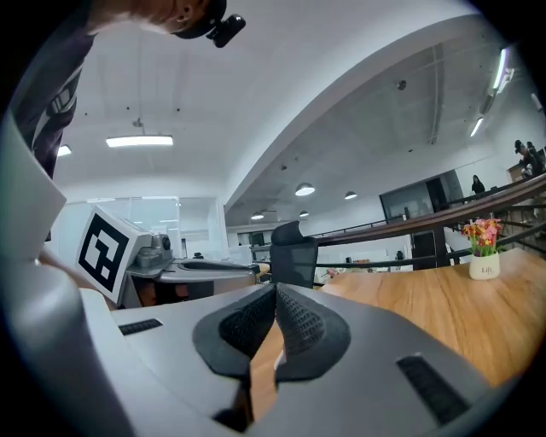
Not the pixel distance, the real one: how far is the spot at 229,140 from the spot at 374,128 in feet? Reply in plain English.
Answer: A string stretched from the spot at 229,140 to the spot at 374,128 would measure 13.7 ft.
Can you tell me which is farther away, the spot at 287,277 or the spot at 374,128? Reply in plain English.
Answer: Depth comparison of the spot at 287,277 and the spot at 374,128: the farther is the spot at 374,128.
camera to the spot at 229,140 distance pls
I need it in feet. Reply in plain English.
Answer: From the viewpoint of this photo, the spot at 229,140 is 9.6 ft away.
